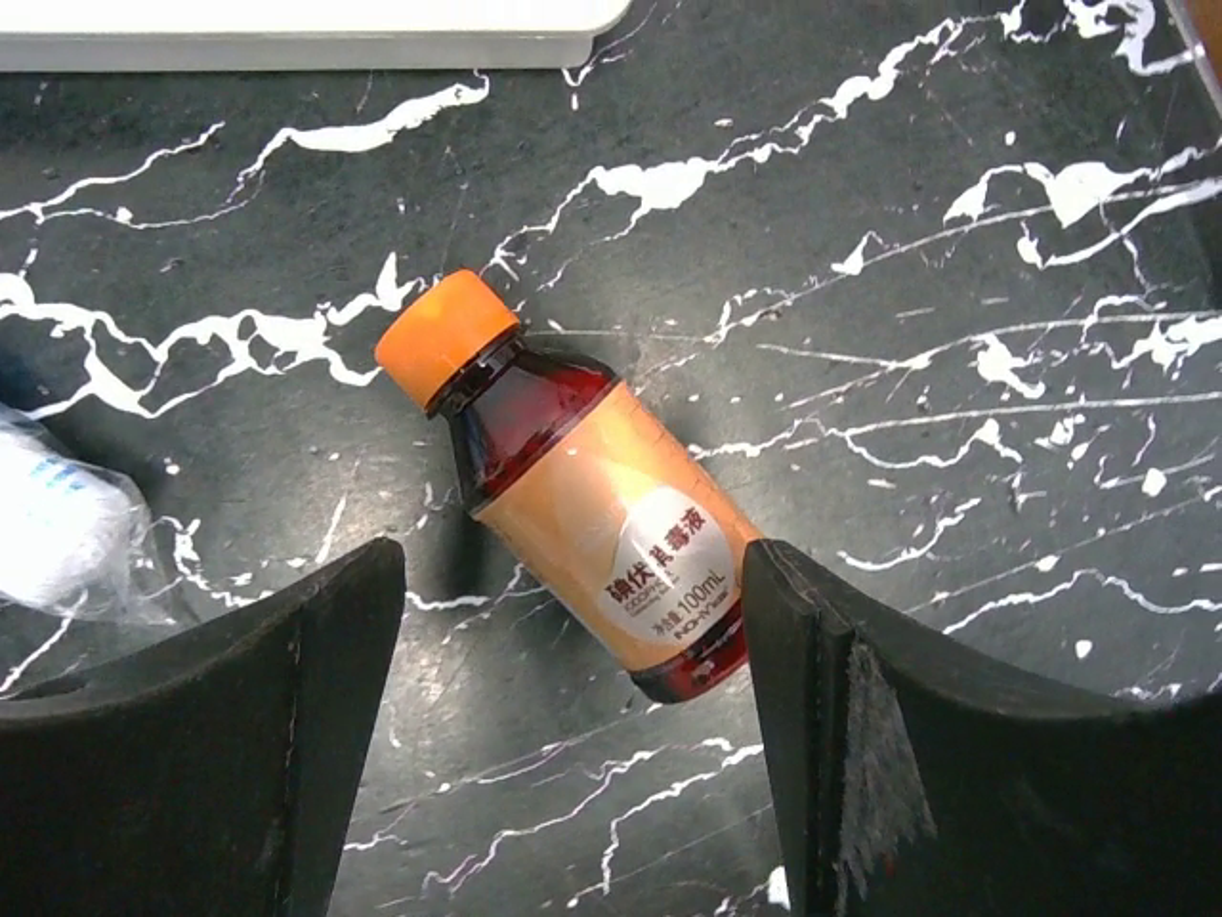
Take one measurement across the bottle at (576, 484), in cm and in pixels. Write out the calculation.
True span ≈ 4.0 cm
Endpoints: (510, 548), (650, 413)
Span in pixels = √((650 - 510)² + (548 - 413)²) = 194 px
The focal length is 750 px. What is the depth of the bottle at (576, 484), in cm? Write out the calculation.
Distance from the camera = focal length × true span / span in pixels = 750 × 4.0 / 194 = 15.5 cm
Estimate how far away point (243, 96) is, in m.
0.176
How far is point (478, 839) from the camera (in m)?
0.198
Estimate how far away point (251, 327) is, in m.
0.181
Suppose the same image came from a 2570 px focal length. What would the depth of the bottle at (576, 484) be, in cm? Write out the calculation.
Distance from the camera = focal length × true span / span in pixels = 2570 × 4.0 / 194 = 53.0 cm
